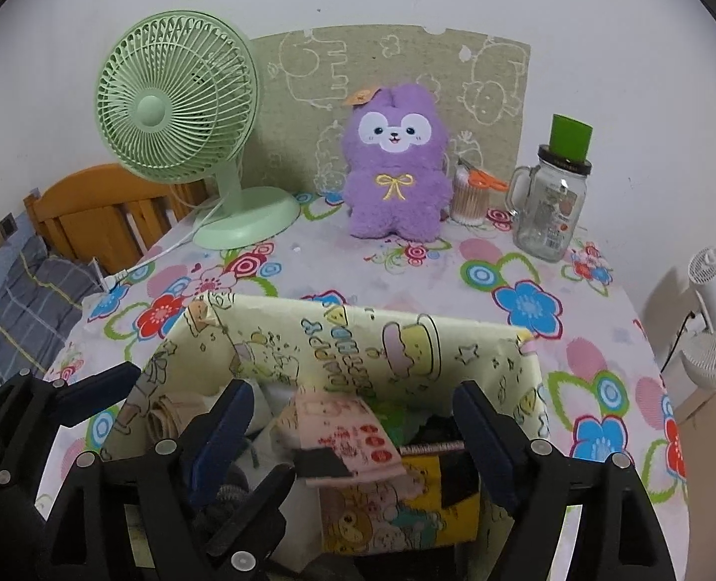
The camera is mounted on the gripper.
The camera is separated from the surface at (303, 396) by 17.7 cm.
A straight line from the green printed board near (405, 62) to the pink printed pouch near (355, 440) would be 45.2 cm long.
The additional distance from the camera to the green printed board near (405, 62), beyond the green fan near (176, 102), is 12.2 cm.
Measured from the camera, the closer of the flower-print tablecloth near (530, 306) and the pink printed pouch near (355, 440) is the pink printed pouch.
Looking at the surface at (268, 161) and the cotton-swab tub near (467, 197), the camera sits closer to the cotton-swab tub near (467, 197).
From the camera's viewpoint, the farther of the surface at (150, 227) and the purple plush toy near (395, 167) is the surface at (150, 227).
